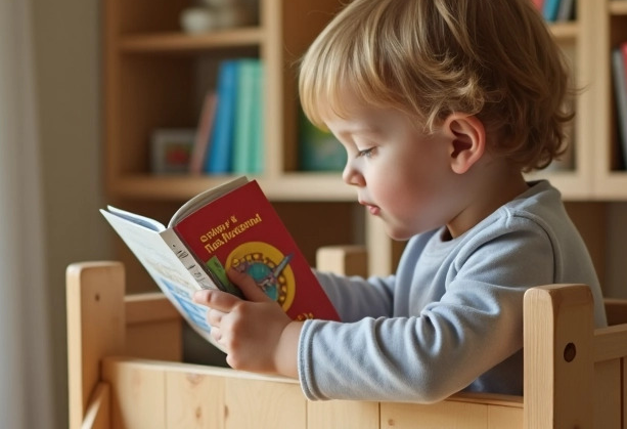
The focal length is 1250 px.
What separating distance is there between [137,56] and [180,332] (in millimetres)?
1597

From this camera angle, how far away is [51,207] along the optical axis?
2.88 meters

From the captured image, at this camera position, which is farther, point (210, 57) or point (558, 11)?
point (210, 57)

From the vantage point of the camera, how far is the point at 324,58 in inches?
50.3

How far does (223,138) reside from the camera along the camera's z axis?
2.94m

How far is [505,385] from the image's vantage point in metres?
1.27

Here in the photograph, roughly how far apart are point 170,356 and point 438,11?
0.61 m

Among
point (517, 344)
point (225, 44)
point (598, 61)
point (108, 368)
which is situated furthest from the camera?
point (225, 44)

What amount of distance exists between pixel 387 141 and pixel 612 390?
0.33 meters

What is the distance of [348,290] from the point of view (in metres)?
1.51

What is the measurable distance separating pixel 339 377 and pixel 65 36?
1.99 meters

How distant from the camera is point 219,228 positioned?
1178mm

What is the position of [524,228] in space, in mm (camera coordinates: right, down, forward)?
(201, 14, 1210)

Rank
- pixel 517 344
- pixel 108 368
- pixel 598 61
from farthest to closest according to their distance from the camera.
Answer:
pixel 598 61 → pixel 108 368 → pixel 517 344

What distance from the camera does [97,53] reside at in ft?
9.93

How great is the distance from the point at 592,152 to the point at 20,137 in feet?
3.81

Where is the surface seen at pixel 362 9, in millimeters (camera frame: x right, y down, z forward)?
(50, -209, 1274)

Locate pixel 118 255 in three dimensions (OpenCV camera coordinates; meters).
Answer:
(-0.48, 0.10, 3.07)

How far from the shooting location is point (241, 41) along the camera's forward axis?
9.38 ft

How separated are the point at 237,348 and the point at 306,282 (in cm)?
14

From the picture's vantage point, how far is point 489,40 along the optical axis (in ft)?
4.05

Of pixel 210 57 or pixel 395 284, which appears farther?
pixel 210 57
